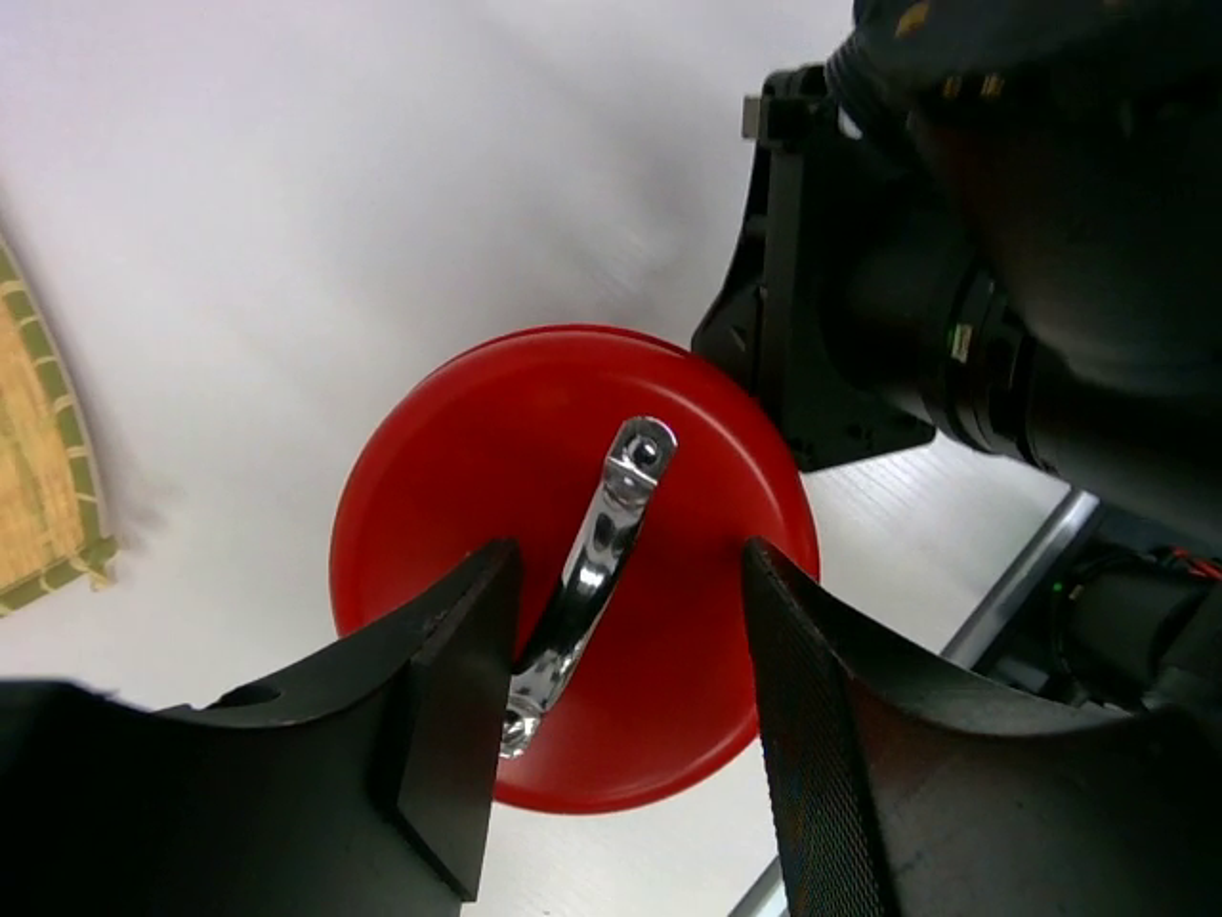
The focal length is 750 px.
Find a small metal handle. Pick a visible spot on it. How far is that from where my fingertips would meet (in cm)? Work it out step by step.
Where the fingertips would meet: at (625, 556), depth ≈ 14.9 cm
Small metal handle: at (642, 447), depth ≈ 14.7 cm
Ahead = object depth - fingertip depth = 14.7 - 14.9 = -0.2 cm
Right of the fingertips ≈ 0.3 cm
Down from the fingertips ≈ -2.1 cm
Straight-line distance = √(ahead² + right² + down²) = √((-0.2)² + 0.3² + (-2.1)²) = 2.1 cm
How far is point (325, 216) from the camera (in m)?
0.30
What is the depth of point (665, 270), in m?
0.32
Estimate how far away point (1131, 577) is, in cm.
30.2
